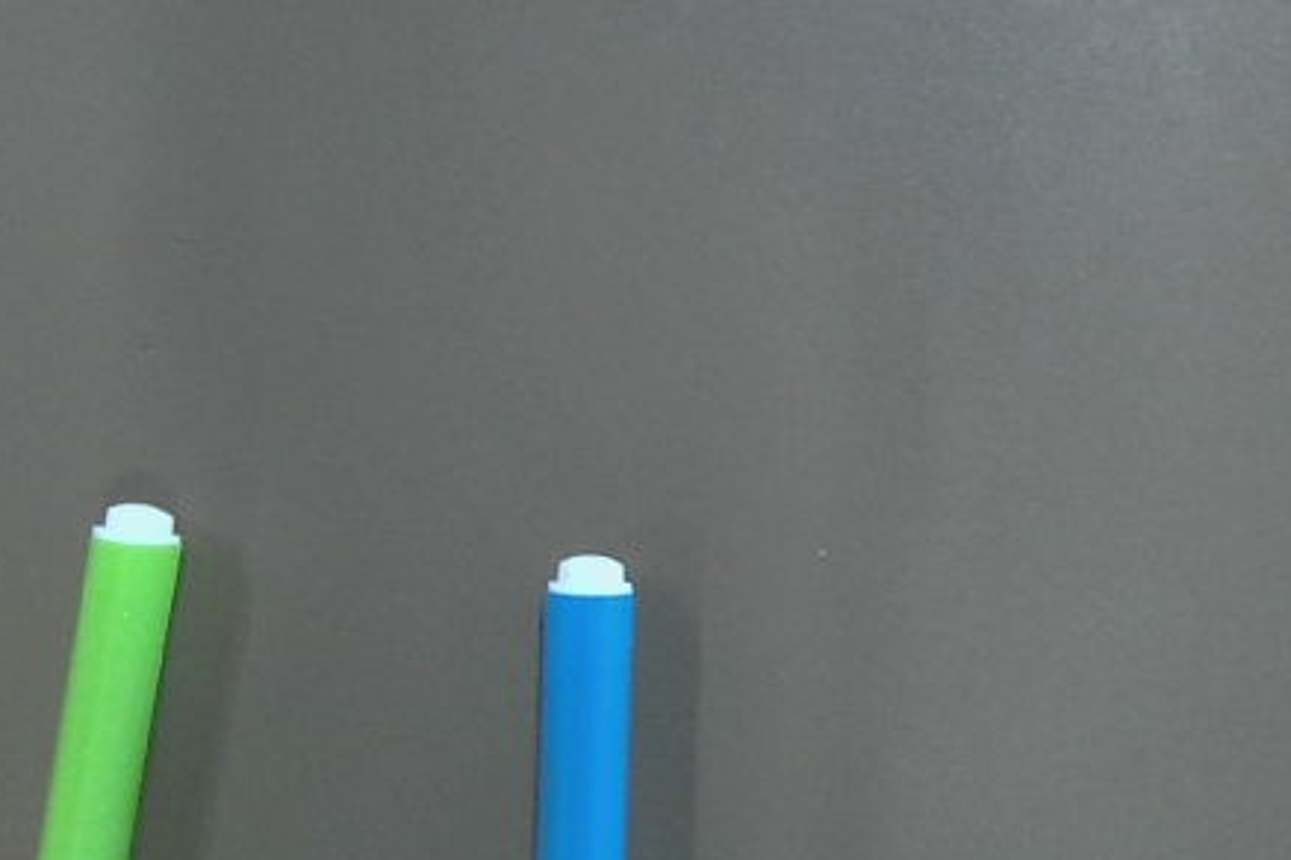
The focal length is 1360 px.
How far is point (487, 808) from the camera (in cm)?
25.1
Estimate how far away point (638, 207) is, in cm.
26.1
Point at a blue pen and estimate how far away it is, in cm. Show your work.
Pixel: (590, 596)
Edges: (537, 806), (625, 809)
Apparent size = √((625 − 537)² + (809 − 806)²) = 88 px
Actual size ≈ 1.6 cm
Distance from the camera = focal length × actual size / apparent size = 1360 × 1.6 / 88 = 24.7 cm
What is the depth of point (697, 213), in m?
0.260
